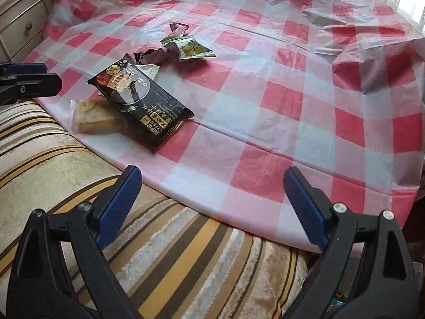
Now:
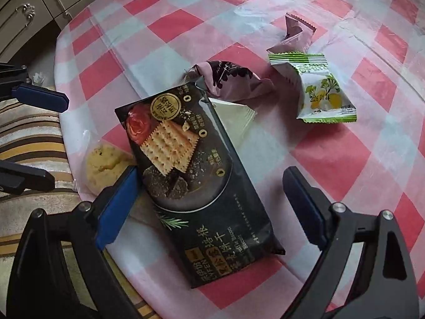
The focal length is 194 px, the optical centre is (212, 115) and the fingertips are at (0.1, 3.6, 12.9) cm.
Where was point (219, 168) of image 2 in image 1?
[143, 82]
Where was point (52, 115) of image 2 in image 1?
[39, 109]
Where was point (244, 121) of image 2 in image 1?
[154, 70]
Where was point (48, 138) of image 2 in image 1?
[42, 117]
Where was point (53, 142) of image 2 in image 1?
[47, 118]
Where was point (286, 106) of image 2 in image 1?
[176, 63]
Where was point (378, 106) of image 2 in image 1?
[234, 50]
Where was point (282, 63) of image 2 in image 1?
[168, 42]
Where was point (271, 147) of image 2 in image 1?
[171, 78]
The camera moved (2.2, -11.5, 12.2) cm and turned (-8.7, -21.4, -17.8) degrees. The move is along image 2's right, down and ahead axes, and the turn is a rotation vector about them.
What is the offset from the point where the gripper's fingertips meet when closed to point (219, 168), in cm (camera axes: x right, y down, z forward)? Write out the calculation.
In image 1: (143, 82)
Lens distortion: small
Without the rotation = (143, 82) rotated by (8.7, 21.4, 17.8) degrees = (234, 45)
Disparity in y = 45 - 168 = -123 px
Pixels from centre = 45 - 115 = -70 px
Depth = (focal length * move down - pixels from centre * move ahead) / disparity = (194 * (-11.5) - (-70) * 12.2) / (-123) = (-2231 - (-854)) / (-123) = -1377 / (-123) = 11.2 cm
Right of the camera = (x - centre x) * depth / focal length = (219 - 212) * 11.2 / 194 = 0.4 cm
Down from the camera = (y - centre y) * depth / focal length = (168 - 115) * 11.2 / 194 = 3.1 cm
From the fingertips = (right, down, depth) - fingertips = (0.4, 3.1, 11.2) - (0.1, 3.6, 12.9) = (0.3, -0.5, -1.7) cm
Between the fingers? yes
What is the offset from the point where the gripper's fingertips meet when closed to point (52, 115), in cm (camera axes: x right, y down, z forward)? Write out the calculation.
In image 1: (39, 109)
Lens distortion: too large to triangulate
Depth by eye: about 15.8 cm
Right of the camera: about -17.6 cm
Down from the camera: about 0.0 cm
From the fingertips = (right, down, depth) - fingertips = (-17.6, 0.0, 15.8) - (0.1, 3.6, 12.9) = (-17.7, -3.6, 2.9) cm
Between the fingers? no
